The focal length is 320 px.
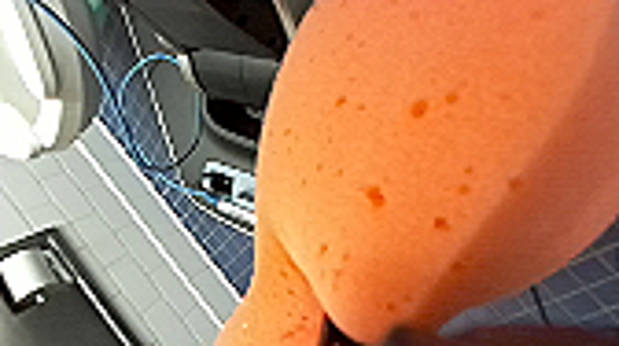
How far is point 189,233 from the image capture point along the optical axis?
3.357ft

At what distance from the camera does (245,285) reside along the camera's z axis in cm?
96.1

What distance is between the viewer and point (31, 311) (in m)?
0.794

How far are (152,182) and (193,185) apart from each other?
683mm

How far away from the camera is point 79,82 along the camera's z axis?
465mm

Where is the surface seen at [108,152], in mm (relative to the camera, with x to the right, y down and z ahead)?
(-660, -80, 1102)

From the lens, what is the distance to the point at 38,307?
80.4cm

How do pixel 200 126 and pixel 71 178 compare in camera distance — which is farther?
pixel 71 178

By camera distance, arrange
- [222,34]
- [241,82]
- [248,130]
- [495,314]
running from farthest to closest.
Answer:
[495,314] > [248,130] > [241,82] > [222,34]

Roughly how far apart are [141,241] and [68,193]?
262mm

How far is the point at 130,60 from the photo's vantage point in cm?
84.3

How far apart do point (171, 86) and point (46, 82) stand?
16.5cm

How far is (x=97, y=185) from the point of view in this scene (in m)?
1.039

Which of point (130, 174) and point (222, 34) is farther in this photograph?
point (130, 174)

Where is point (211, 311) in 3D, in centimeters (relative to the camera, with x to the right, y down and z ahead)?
(-28.0, 42.7, 101.2)

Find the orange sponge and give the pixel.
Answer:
[432,160]

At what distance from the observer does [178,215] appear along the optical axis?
1.020 meters

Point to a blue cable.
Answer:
(134, 112)

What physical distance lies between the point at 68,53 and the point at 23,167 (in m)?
0.717
